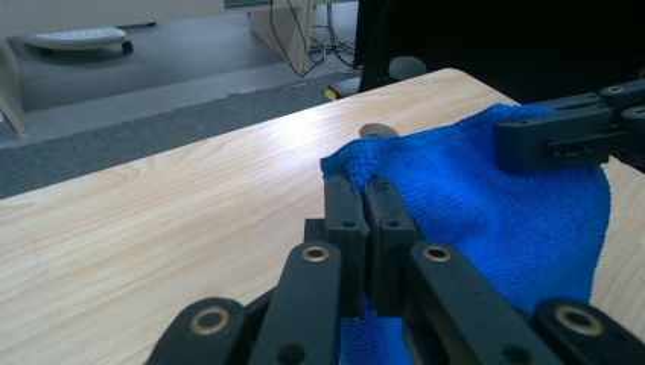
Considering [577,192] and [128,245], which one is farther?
[128,245]

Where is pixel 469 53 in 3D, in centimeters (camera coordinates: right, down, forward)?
(48.7, -42.9, 109.3)

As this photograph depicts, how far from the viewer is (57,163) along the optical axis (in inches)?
41.62

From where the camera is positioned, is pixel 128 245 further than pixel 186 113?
No

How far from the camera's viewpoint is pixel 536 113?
5.53 inches

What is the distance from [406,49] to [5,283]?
1.40 m

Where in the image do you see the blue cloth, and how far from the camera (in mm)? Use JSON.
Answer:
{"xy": [486, 206], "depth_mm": 139}

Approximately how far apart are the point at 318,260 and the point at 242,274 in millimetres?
201

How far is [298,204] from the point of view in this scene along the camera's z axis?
0.31 metres

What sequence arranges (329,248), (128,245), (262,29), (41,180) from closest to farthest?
(329,248) → (128,245) → (41,180) → (262,29)

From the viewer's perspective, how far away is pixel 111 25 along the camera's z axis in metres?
1.12

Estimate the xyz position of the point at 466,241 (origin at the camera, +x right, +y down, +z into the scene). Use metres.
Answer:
(0.054, 0.022, 0.124)

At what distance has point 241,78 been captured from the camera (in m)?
1.56

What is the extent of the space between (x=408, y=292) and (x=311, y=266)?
22 mm

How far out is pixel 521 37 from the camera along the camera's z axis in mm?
916

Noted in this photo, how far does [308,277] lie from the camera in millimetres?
63

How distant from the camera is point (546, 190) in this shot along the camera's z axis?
143mm

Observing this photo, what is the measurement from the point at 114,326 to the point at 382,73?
1.37 meters
